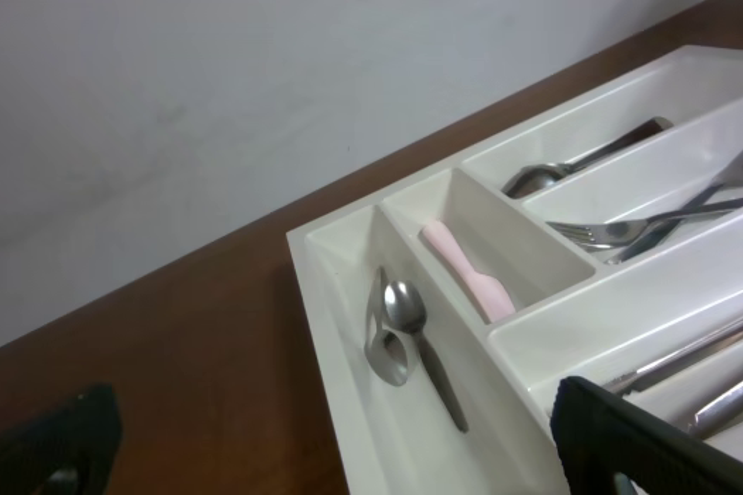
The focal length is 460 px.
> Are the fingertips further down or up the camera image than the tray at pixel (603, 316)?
down
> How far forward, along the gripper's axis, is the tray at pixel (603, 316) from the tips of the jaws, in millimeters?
145 mm
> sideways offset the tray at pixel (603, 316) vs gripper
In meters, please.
right 0.15 m
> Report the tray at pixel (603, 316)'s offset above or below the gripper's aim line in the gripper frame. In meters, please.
down 0.08 m
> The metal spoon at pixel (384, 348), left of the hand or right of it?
right
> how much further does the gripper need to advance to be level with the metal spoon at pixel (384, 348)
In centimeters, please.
19 cm
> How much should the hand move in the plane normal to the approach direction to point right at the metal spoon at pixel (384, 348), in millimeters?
right 32 mm, down 142 mm
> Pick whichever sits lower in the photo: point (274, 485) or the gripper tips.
point (274, 485)
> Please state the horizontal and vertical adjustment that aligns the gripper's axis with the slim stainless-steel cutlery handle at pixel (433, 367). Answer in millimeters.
right 63 mm, down 138 mm
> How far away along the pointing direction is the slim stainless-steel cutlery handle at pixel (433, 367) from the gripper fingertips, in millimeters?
168 mm
